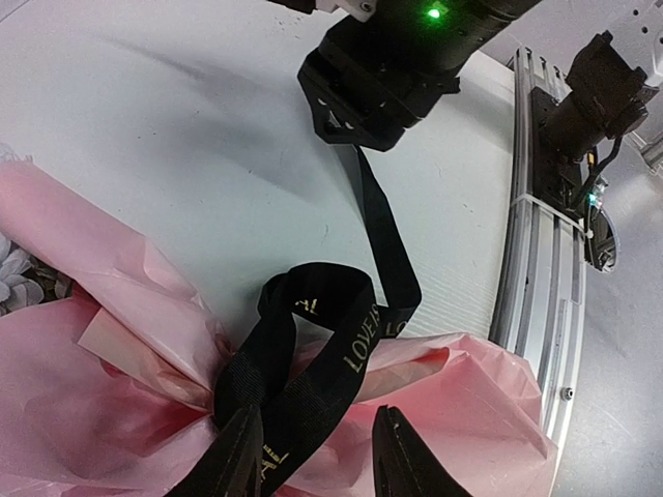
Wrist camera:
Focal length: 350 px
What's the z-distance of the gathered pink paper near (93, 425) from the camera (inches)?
4.2 in

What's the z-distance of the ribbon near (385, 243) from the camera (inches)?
10.2 in

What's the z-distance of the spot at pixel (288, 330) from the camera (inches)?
6.1 in

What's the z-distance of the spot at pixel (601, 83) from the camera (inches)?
9.1 in

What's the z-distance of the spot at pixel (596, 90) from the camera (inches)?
9.4 in

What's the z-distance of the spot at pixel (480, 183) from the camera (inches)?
12.2 in

